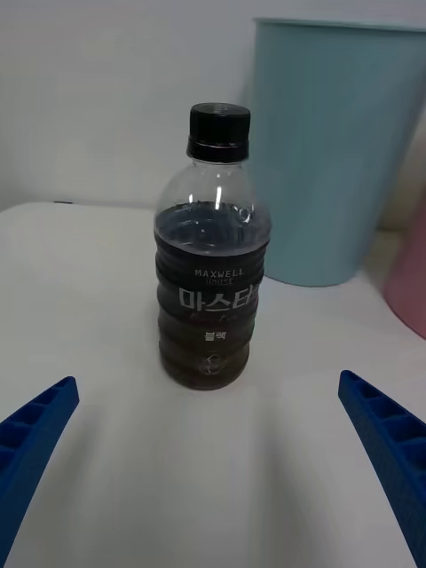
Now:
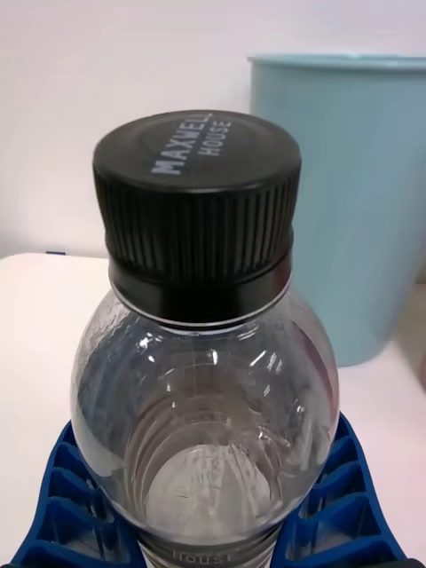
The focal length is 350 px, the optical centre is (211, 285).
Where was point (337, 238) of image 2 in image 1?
[322, 170]
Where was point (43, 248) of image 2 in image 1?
[50, 198]
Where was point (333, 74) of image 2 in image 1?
[323, 32]
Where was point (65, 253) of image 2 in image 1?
[71, 202]
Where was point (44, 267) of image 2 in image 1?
[55, 213]
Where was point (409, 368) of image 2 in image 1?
[375, 289]
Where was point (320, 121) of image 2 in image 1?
[312, 70]
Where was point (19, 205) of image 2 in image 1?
[31, 155]
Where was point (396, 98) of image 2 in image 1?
[369, 53]
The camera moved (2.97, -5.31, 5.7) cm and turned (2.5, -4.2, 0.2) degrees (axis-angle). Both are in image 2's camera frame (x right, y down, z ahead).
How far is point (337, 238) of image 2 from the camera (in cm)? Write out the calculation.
In image 1: (322, 170)
Lens distortion: small
With the camera's turn undone = (322, 170) rotated by (-2.5, 4.2, -0.2) degrees = (349, 183)
Shift in y = 183 − 238 = -55 px
Pixels from centre = 183 − 285 = -102 px
Depth = (focal length × move down − pixels from centre × move ahead) / shift = (350 × (-5.31) − (-102) × 5.7) / (-55) = (-1858.5 − (-581.4)) / (-55) = -1277.1 / (-55) = 23.2 cm
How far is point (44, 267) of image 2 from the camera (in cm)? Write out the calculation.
In image 1: (55, 213)
Lens distortion: small
With the camera's turn undone = (55, 213) rotated by (-2.5, 4.2, -0.2) degrees = (86, 231)
Shift in x = 86 − 44 = 42 px
Pixels from centre = 86 − 211 = -125 px
Depth = (focal length × move right − pixels from centre × move ahead) / shift = (350 × 2.97 − (-125) × 5.7) / 42 = (1039.5 − (-712.5)) / 42 = 1752 / 42 = 41.7 cm
